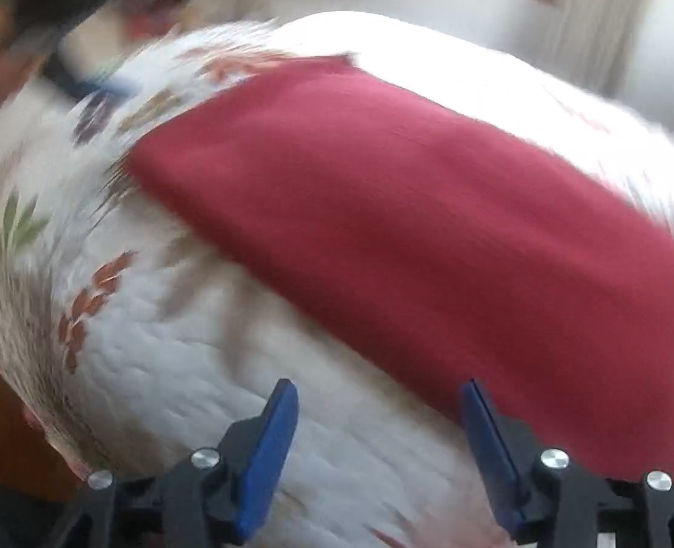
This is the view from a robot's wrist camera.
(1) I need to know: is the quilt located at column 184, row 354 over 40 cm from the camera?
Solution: no
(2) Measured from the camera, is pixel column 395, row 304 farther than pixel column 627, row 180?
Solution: no
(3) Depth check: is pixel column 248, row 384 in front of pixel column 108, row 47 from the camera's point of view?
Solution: yes
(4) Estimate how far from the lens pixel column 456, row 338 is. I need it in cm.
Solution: 19.8 cm
